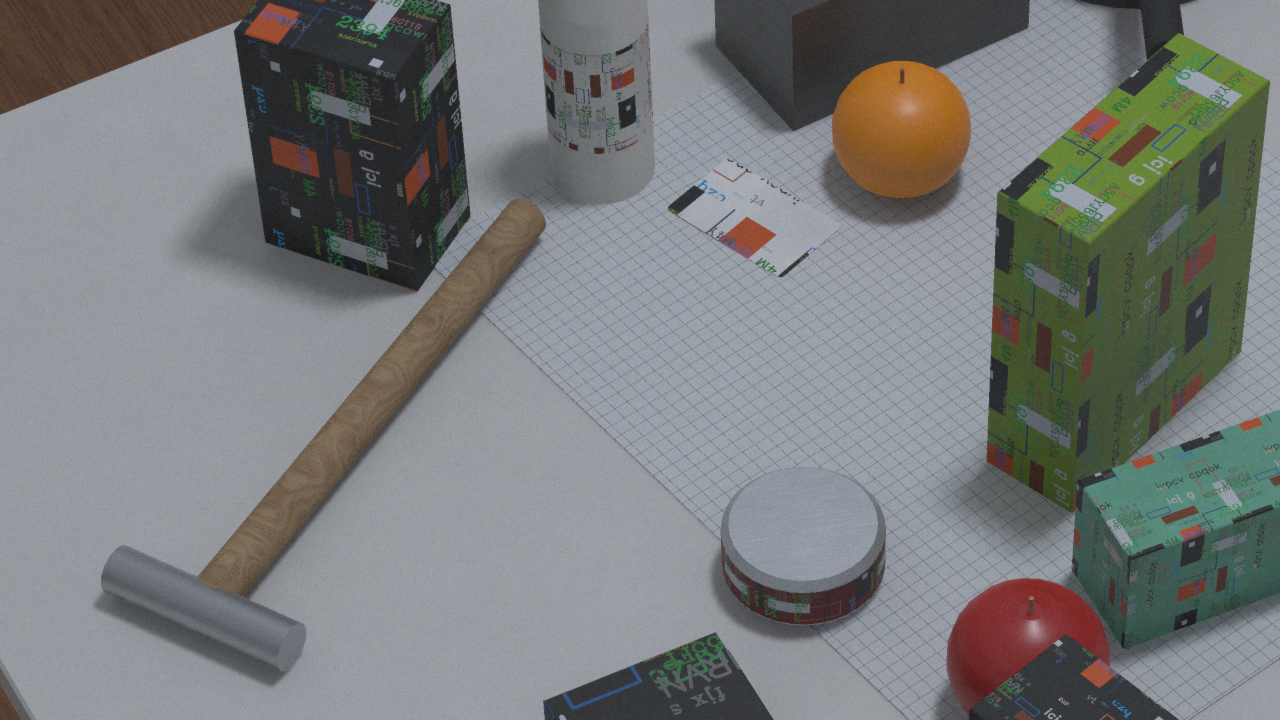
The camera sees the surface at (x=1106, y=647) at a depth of 1.97 metres.
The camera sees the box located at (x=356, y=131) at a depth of 2.15 metres.
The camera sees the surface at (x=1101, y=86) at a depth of 2.32 metres.
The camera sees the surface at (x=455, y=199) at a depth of 2.24 metres.
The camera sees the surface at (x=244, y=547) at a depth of 2.07 metres.
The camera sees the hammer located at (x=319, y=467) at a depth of 2.11 metres.
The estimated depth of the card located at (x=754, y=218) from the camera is 2.26 metres.
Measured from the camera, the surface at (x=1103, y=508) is 2.01 metres away.
